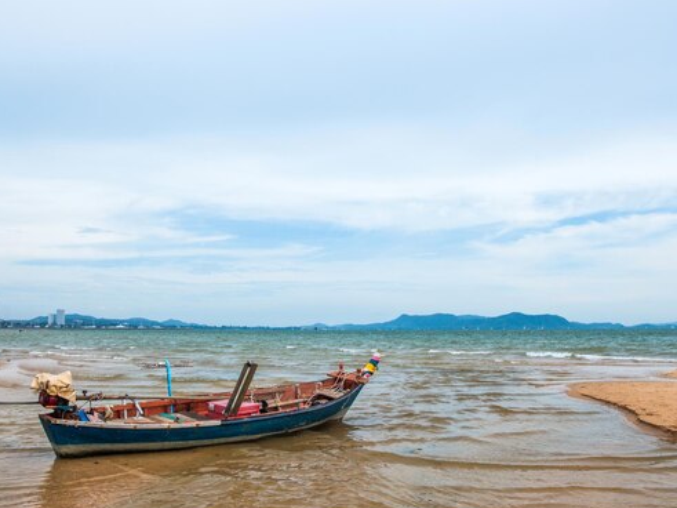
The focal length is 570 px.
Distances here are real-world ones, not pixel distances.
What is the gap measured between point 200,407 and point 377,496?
7.49 metres

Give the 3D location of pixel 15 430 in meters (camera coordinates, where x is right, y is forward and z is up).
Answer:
(-9.14, 16.12, -5.00)

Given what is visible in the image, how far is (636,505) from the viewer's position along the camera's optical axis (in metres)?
9.38

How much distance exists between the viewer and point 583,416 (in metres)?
17.9

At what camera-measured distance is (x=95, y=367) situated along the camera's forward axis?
39.0 m

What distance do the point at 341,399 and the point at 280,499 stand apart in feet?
21.9

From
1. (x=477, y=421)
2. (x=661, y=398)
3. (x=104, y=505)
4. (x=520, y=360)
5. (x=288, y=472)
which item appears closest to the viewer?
(x=104, y=505)

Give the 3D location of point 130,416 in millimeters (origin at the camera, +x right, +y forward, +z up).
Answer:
(-5311, 14530, -4148)

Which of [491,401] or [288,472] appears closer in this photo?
[288,472]

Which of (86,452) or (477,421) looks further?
(477,421)

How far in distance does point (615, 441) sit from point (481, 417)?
14.9 ft

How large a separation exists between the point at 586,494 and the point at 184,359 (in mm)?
43153

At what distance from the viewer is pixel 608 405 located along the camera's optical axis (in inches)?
789

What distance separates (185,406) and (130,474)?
13.3 feet

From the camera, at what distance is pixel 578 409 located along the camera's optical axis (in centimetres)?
1931

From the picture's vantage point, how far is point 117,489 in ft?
34.8

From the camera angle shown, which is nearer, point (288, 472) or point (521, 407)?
point (288, 472)

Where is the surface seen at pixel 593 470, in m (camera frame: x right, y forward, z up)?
(5.21, 11.63, -4.42)

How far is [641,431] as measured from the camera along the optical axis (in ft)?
50.2

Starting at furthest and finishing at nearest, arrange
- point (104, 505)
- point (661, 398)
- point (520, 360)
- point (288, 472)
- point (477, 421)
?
point (520, 360), point (661, 398), point (477, 421), point (288, 472), point (104, 505)

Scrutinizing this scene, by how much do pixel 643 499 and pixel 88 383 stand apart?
25.6 meters

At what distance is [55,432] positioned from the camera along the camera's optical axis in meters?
12.2

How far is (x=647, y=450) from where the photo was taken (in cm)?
1306
